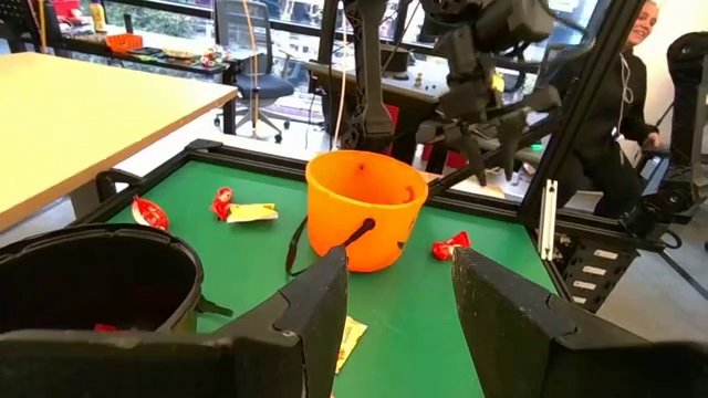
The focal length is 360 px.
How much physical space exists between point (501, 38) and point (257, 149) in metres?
0.586

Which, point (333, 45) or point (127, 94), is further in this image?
point (333, 45)

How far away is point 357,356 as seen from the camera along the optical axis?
409 mm

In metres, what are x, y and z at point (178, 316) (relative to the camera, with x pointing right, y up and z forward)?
(-0.129, -0.082, 0.257)

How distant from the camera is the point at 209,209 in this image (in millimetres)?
611

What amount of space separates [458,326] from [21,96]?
1.104 metres

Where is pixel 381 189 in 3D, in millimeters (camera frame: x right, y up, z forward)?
(41, 23, 616)

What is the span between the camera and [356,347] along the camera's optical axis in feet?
1.375

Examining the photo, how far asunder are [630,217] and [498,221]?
0.283m

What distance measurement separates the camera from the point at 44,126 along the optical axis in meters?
0.740

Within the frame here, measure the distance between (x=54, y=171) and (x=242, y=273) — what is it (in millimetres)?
399

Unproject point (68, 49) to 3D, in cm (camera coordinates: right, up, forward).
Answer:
(-152.5, 81.0, 186.7)

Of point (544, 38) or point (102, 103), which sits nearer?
point (544, 38)

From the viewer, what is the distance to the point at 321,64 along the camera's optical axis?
1.151 meters

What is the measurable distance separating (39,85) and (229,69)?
43.63 inches

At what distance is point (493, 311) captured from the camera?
77 mm

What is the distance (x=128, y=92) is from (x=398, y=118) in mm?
776

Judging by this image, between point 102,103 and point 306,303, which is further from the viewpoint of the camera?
point 102,103

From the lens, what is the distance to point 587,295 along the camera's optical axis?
2.556 ft

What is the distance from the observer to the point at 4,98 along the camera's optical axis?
2.716ft

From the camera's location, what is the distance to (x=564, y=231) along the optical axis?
73.0 centimetres

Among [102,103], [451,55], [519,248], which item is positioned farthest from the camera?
[102,103]

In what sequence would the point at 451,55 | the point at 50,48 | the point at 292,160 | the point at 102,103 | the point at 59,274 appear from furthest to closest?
the point at 50,48 → the point at 102,103 → the point at 292,160 → the point at 451,55 → the point at 59,274
